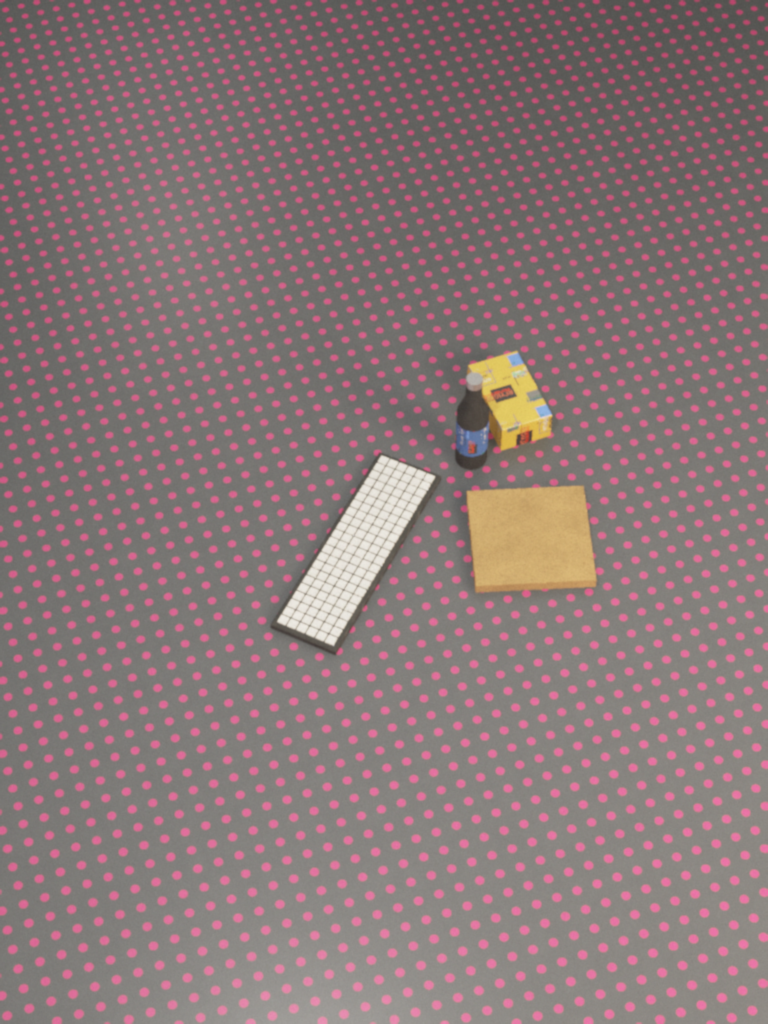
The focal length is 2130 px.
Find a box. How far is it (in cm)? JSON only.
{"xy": [512, 401], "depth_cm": 402.4}
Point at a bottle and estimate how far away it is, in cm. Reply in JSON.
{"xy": [472, 425], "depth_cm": 390.0}
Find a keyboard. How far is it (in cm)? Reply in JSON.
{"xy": [356, 553], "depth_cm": 387.4}
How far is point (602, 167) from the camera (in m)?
4.48
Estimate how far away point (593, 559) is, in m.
3.86
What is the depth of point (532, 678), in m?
3.74
